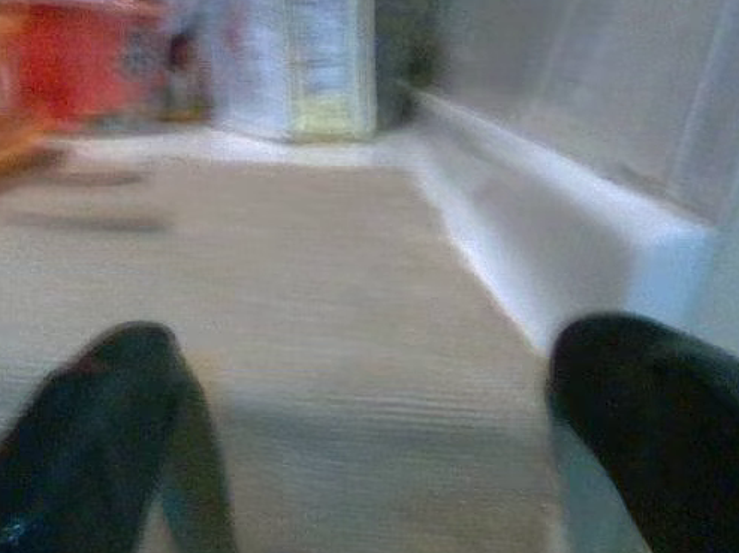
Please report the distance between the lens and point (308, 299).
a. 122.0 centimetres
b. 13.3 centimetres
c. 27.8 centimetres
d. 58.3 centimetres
b
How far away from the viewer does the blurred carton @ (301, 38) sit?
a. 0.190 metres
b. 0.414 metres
b
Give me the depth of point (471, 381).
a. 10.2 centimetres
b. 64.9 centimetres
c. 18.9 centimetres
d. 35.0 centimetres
a
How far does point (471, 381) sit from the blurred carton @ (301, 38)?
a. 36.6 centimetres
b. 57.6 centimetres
a
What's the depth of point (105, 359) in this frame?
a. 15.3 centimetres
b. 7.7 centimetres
b
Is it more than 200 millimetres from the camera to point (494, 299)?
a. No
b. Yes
a
